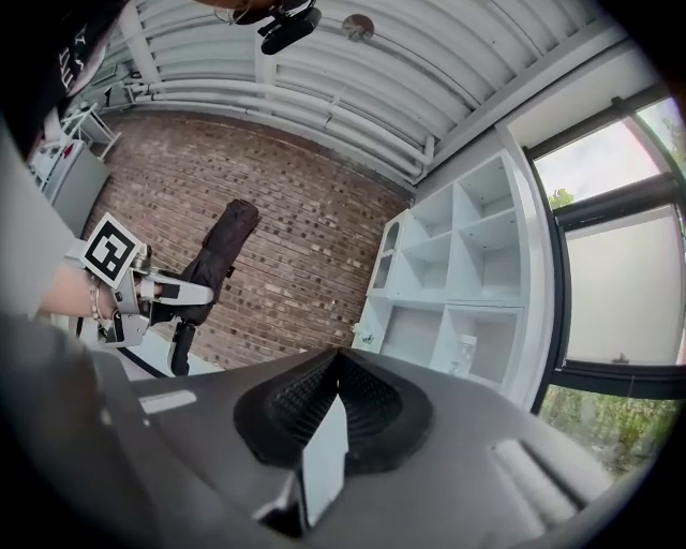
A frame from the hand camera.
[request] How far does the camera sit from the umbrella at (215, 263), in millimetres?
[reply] I'd say 221 mm.
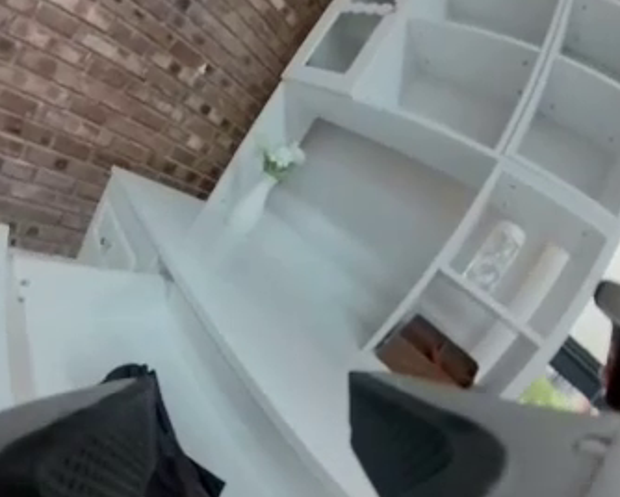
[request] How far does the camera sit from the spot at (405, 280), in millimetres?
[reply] I'd say 879 mm.
